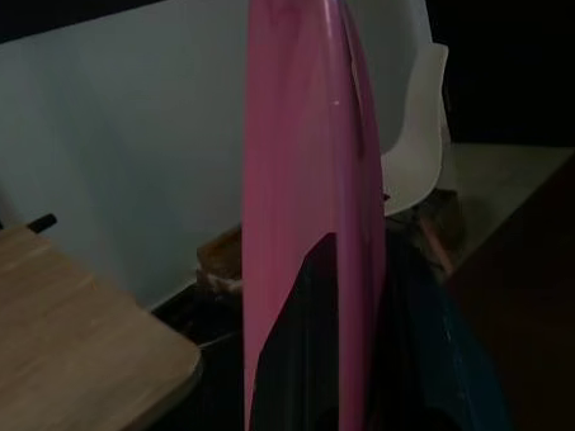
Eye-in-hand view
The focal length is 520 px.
Q1. Farther one, the point at 270,385 or the point at 277,22?
A1. The point at 277,22.

Q2. Farther one, the point at 325,242 or the point at 131,325?
A2. The point at 131,325.

Q3. Farther one, the point at 253,227 or the point at 86,313?
A3. The point at 86,313.

Q4. Depth of the point at 92,304 from the viewer in centimeters?
A4. 52.9 centimeters.

Q5. If I drew a straight line from the point at 253,227 to the point at 277,22, how long would it be in centimeters?
A5. 8.4 centimeters.

